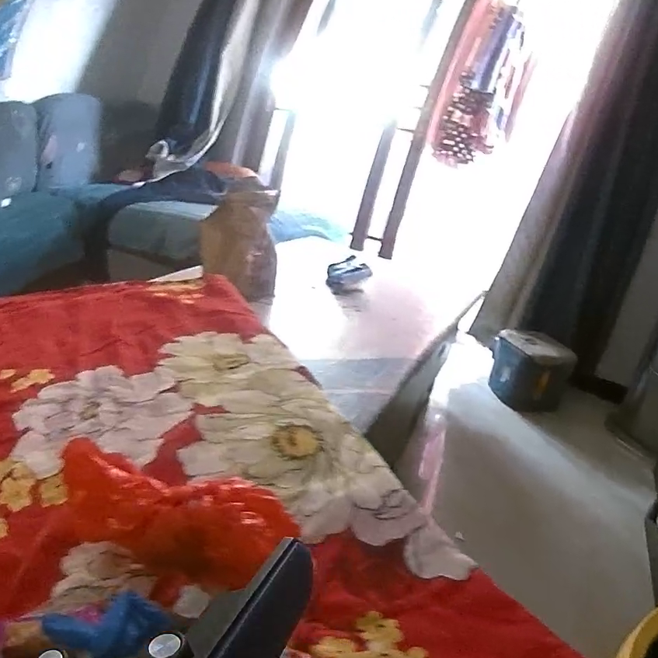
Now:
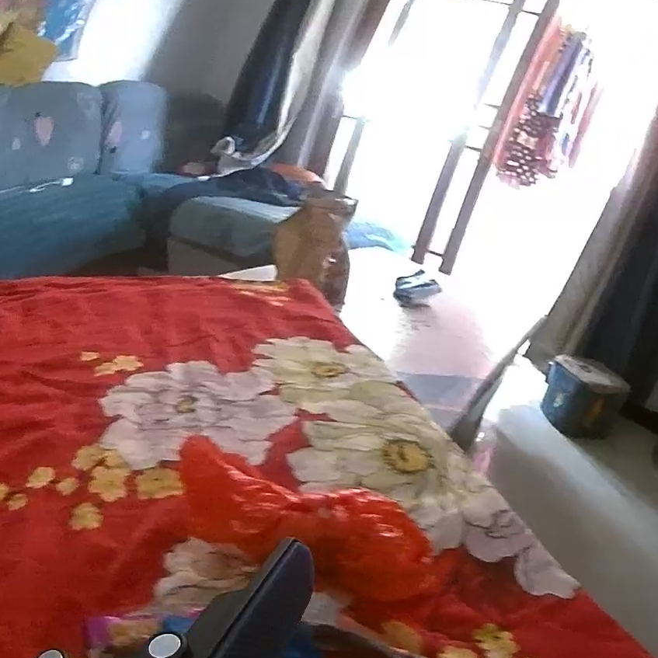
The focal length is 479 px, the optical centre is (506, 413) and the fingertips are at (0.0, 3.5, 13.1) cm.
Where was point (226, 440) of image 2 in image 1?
[122, 441]
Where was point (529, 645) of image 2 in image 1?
[415, 633]
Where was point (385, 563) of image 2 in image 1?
[247, 552]
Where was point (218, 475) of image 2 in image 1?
[97, 476]
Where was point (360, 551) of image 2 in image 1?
[222, 541]
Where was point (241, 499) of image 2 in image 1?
[119, 497]
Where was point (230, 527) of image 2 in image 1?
[108, 525]
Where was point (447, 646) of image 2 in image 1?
[324, 637]
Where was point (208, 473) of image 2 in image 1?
[89, 474]
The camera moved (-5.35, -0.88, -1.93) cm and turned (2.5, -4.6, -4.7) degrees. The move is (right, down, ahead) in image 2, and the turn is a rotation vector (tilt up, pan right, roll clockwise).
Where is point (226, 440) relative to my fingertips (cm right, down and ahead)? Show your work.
In image 1: (122, 441)
Lens distortion: too large to triangulate
Estimated depth ≈ 30.0 cm
Right of the camera ≈ -20.1 cm
Down from the camera ≈ 1.9 cm
From the fingertips = (right, down, depth) − fingertips = (-20.1, 1.9, 30.0) − (0.0, 3.5, 13.1) = (-20.1, -1.6, 16.9) cm
If I closed now, would that point be between the fingertips? no
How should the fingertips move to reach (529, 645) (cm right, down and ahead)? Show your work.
In image 1: (415, 633)
Lens distortion: too large to triangulate
Estimated depth ≈ 25.3 cm
Right of the camera ≈ 1.3 cm
Down from the camera ≈ 13.4 cm
From the fingertips = (right, down, depth) − fingertips = (1.3, 13.4, 25.3) − (0.0, 3.5, 13.1) = (1.3, 9.9, 12.2) cm
If I closed now, would that point be between the fingertips? no
